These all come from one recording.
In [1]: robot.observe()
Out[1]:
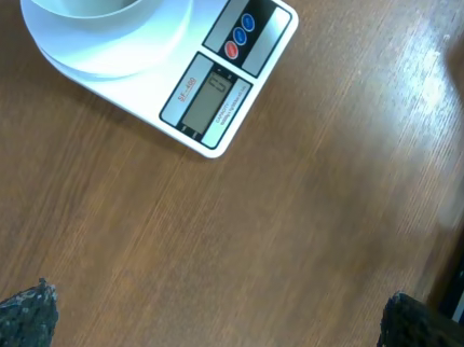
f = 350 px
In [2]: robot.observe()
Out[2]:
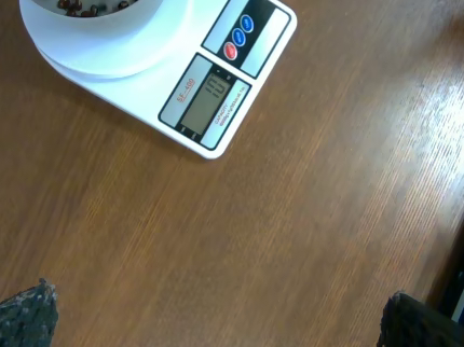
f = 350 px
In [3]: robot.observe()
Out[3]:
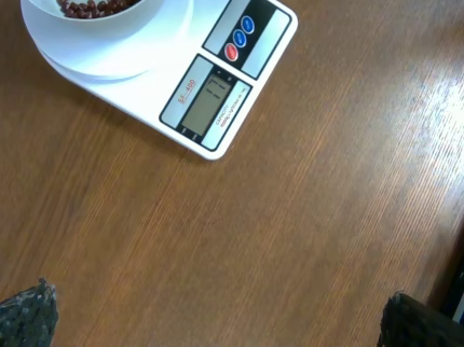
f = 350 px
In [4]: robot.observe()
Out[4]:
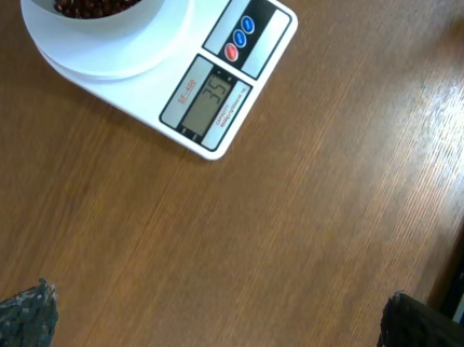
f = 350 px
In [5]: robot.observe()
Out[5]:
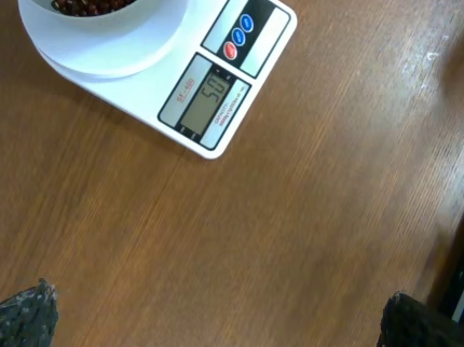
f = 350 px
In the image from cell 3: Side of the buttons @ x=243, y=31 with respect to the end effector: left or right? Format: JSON {"estimate": "right"}
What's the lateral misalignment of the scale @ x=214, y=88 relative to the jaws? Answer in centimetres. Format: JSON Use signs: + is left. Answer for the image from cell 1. {"left_cm": 1}
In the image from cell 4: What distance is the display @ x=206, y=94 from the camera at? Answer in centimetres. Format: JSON {"estimate_cm": 30}
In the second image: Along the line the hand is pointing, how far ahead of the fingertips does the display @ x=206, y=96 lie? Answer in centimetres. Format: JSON {"estimate_cm": 23}
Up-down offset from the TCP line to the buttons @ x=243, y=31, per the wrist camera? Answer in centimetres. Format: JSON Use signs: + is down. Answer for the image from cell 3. {"down_cm": -6}
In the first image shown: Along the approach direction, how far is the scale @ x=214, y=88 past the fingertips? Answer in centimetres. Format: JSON {"estimate_cm": 23}
